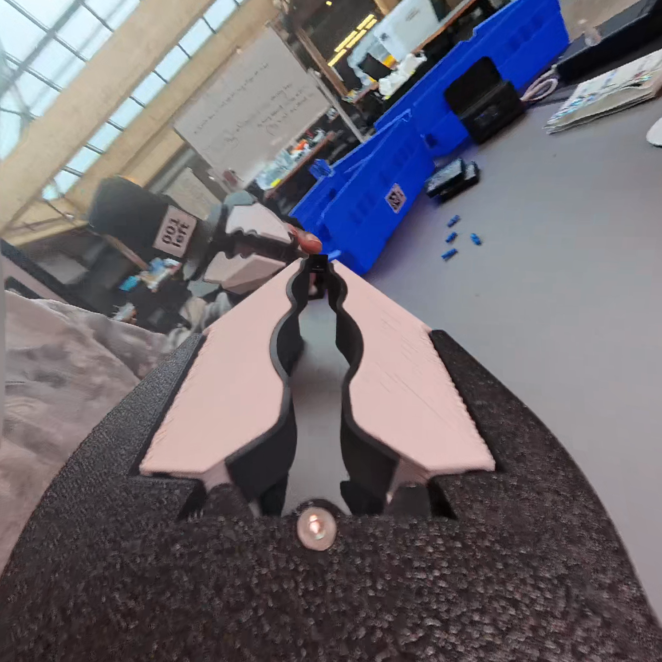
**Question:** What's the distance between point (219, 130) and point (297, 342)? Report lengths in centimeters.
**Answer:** 235.5 centimeters

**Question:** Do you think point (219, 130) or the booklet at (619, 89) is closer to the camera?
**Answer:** the booklet at (619, 89)

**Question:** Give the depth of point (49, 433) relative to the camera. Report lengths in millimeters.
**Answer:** 263 millimeters

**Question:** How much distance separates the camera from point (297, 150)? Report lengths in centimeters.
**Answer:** 336.5 centimeters

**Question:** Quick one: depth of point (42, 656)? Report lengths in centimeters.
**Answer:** 4.3 centimeters

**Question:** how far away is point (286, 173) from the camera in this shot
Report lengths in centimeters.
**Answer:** 282.3 centimeters

